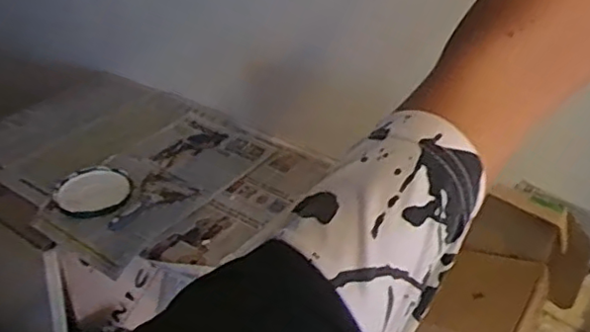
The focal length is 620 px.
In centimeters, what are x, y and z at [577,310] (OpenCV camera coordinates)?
(51.3, 26.3, 112.1)

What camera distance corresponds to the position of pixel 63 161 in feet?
5.16

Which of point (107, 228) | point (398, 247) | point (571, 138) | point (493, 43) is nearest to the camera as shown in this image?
point (398, 247)

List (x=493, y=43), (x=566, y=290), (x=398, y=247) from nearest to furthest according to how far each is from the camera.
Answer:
(x=398, y=247)
(x=493, y=43)
(x=566, y=290)

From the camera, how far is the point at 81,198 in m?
1.41

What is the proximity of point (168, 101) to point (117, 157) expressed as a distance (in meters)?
0.30

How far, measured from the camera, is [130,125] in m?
1.65

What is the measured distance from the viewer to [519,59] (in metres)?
0.28

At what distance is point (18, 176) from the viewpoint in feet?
5.05

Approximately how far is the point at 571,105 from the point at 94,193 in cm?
102.6

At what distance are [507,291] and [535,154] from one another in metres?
0.27

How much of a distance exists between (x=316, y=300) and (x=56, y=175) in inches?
56.13

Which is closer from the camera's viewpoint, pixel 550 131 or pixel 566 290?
pixel 566 290

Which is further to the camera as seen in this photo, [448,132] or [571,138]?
[571,138]

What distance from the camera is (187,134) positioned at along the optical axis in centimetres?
167.3

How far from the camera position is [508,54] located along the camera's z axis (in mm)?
285

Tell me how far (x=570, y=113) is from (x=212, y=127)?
40.34 inches

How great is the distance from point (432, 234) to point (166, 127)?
1484 millimetres

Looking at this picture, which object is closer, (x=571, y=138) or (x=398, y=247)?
(x=398, y=247)

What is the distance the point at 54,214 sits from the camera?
137.7 cm

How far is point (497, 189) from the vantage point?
929 millimetres

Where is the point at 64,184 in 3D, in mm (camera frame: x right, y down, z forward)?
(-533, 42, 1432)

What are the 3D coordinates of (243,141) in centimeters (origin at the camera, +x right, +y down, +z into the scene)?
(-14.1, -6.6, 167.4)
